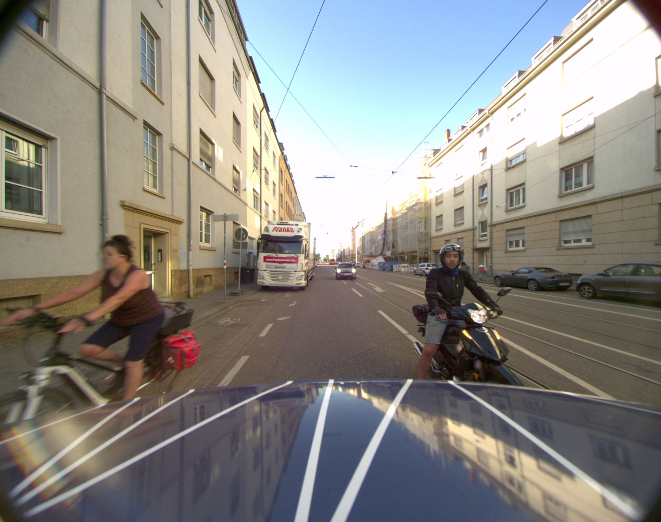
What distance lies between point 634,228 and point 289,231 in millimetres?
16437

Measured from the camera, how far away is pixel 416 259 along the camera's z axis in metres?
35.7

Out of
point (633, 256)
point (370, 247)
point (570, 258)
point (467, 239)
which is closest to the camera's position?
point (633, 256)

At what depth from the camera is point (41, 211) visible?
4.50 meters

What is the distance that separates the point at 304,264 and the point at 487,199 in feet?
67.1

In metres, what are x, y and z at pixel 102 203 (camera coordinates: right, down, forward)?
(-5.40, -1.42, 5.47)

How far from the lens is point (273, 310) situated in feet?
26.7

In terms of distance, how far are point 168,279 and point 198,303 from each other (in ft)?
4.42

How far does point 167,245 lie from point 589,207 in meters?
20.5

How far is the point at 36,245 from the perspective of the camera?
14.1 feet

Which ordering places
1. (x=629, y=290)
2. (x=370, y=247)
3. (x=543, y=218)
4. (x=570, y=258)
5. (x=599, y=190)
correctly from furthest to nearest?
(x=370, y=247)
(x=543, y=218)
(x=570, y=258)
(x=599, y=190)
(x=629, y=290)

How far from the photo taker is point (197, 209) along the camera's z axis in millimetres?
9771

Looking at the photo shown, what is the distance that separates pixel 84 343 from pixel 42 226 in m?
5.00

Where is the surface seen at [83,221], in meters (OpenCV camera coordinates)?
(-5.49, -0.92, 5.12)

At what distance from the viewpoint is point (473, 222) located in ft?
74.1

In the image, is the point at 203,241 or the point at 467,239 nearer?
the point at 203,241

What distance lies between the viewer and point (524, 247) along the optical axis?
17207mm

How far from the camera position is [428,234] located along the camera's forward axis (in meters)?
31.7

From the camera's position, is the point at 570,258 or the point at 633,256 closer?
the point at 633,256

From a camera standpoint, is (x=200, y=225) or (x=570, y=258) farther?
(x=570, y=258)

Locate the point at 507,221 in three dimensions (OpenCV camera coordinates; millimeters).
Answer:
(13862, -3353, 18301)

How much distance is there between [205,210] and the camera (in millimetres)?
10504

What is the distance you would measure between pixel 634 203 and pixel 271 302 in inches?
683
